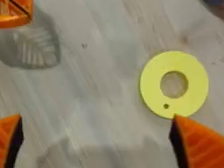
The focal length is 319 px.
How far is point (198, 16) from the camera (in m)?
0.43
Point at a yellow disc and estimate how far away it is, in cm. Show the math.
Pixel: (174, 84)
Edge pixels: (140, 84), (207, 84)
Apparent size = 207 − 140 = 67 px
True size ≈ 8.7 cm
Distance = focal length × true size / apparent size = 319 × 8.7 / 67 = 41.4 cm
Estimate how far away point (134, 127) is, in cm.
42.9
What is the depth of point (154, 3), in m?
0.43
